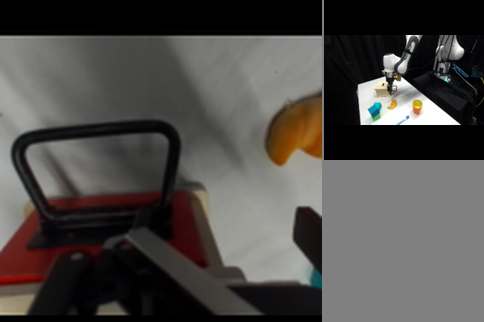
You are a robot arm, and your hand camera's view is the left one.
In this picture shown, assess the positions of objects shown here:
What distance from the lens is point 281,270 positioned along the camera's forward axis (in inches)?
10.57

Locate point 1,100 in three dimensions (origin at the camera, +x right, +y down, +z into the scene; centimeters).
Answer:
(-11.7, -4.4, 20.4)

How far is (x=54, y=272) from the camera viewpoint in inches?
3.64

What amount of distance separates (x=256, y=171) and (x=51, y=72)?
180 mm

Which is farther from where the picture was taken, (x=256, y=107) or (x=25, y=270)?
(x=256, y=107)

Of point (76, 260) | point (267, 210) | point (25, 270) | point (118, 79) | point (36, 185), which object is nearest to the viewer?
point (76, 260)

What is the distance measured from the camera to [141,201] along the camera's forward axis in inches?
8.22

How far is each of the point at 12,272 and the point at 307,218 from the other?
15.4cm

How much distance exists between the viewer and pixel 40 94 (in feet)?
0.67

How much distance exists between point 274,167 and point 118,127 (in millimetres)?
149

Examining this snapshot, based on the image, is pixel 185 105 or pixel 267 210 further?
pixel 267 210

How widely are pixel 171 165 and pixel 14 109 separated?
0.13 metres

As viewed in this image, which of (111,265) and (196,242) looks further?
(196,242)

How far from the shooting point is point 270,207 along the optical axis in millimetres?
245

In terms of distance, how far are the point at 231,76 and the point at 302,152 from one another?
0.09 metres

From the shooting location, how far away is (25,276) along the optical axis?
138 millimetres

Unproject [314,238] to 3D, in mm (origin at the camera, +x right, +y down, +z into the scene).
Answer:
(74, 38, 125)

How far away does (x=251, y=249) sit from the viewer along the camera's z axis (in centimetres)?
25.9

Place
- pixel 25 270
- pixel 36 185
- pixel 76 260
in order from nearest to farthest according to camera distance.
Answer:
pixel 76 260
pixel 25 270
pixel 36 185

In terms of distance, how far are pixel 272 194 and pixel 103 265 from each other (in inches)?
7.28

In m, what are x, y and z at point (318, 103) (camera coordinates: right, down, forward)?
(0.119, -0.044, 0.203)

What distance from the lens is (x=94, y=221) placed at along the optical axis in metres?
0.18

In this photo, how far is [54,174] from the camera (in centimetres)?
22.4
